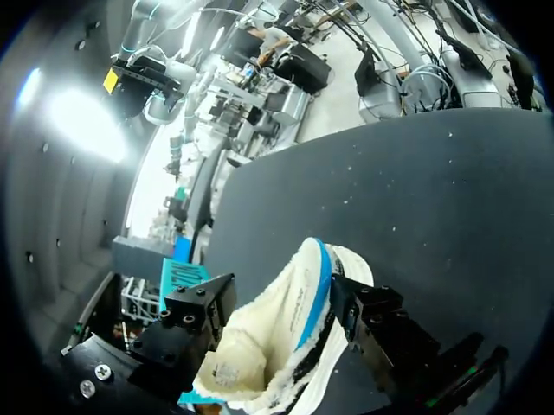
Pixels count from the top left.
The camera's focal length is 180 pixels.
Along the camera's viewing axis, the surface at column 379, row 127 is 178 mm out.
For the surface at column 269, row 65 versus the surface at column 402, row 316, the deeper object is the surface at column 269, row 65.
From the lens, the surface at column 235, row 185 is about 565 mm away.
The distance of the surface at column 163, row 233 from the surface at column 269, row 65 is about 5110 mm.
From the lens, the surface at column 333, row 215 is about 205 mm away.
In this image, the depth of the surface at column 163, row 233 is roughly 4615 mm.
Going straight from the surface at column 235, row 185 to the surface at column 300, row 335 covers 516 mm.
